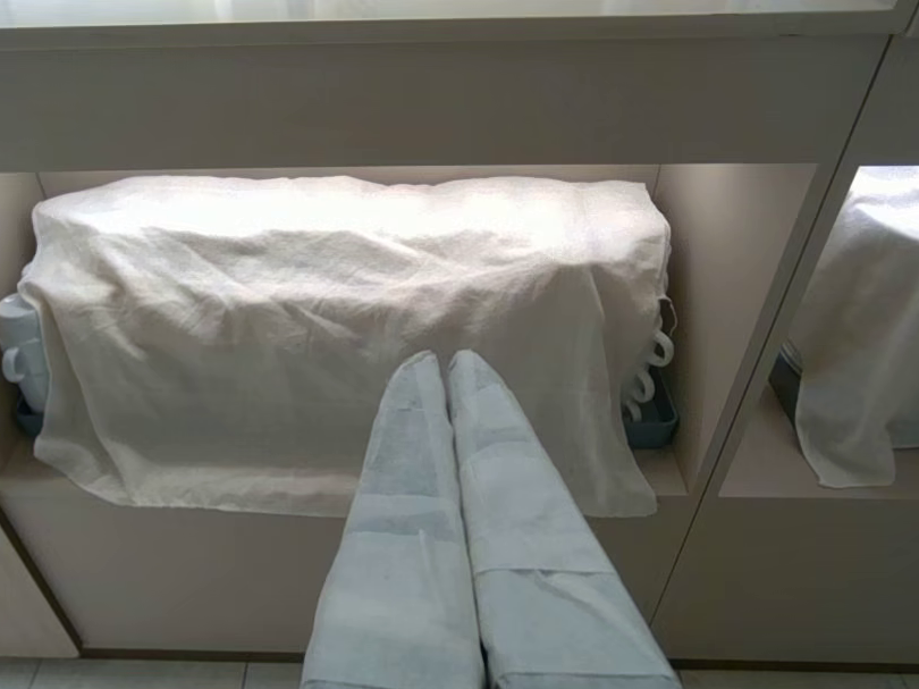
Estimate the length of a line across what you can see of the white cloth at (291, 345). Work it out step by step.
Real size ≈ 67.4 cm
Edge pixels: (45, 344), (650, 348)
Size in the image = √((650 − 45)² + (348 − 344)²) = 605 px
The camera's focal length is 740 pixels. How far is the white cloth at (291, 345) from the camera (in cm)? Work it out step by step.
Depth = focal length × real size / size in the image = 740 × 67.4 / 605 = 82.4 cm
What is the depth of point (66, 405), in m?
0.86
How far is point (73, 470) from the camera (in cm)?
86.7
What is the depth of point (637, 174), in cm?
90.9
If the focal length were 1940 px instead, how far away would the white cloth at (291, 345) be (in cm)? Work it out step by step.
Depth = focal length × real size / size in the image = 1940 × 67.4 / 605 = 216.1 cm
